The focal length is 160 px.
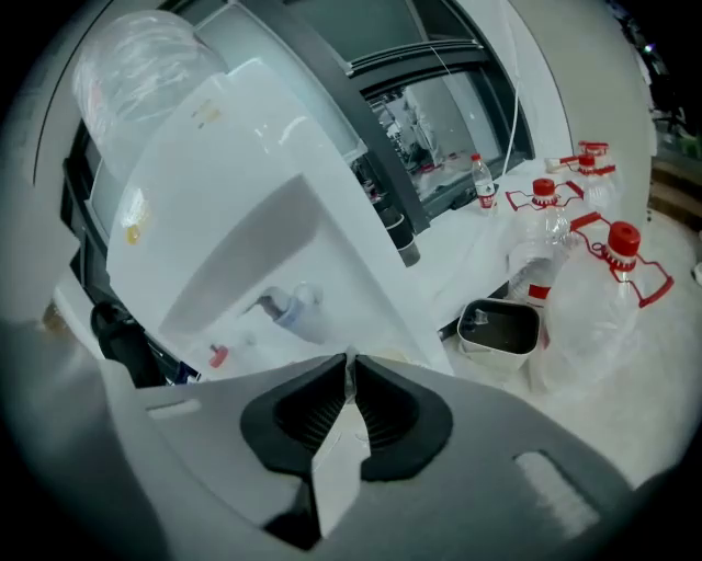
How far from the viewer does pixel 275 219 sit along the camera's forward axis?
101 mm

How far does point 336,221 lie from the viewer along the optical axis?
0.104 meters

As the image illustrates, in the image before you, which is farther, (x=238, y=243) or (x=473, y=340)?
(x=473, y=340)

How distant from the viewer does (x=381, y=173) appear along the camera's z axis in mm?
585

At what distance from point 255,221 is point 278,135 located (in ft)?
0.184

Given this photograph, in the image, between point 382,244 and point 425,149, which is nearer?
point 382,244

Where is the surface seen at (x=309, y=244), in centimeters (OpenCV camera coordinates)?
(-3.0, -2.3, 11.7)

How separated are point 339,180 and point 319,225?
31 millimetres

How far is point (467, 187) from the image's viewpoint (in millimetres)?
636

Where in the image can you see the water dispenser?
(219, 186)

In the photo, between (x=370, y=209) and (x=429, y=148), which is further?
(x=429, y=148)

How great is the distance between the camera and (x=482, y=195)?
1.462ft

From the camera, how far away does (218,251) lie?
10.0cm

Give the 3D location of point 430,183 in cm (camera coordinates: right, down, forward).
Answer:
(57.8, -67.7, 104.8)

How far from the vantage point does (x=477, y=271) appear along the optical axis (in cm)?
50.5

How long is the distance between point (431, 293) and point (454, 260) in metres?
0.141

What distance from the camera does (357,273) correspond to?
0.409 ft

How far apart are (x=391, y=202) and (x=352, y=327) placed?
17.44 inches
